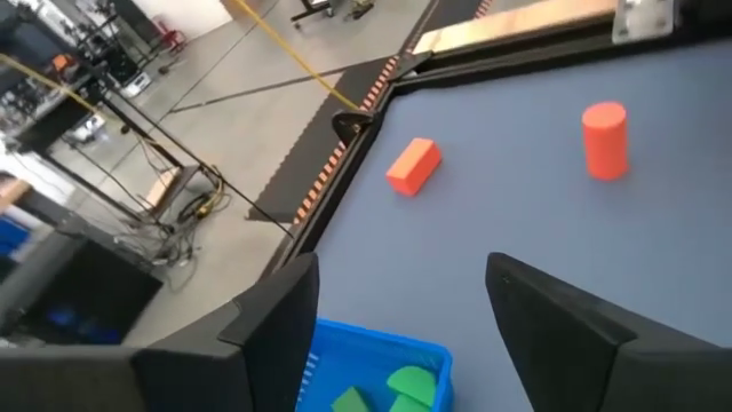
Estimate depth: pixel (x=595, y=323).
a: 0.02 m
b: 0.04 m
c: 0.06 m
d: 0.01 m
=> c
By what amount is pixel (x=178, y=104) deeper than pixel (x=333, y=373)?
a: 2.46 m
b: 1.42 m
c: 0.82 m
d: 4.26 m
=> d
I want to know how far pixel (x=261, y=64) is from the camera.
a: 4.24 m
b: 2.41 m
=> a
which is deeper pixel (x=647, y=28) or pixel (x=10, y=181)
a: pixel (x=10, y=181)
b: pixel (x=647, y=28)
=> a
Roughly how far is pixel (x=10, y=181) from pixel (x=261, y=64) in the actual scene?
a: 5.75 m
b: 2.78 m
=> b
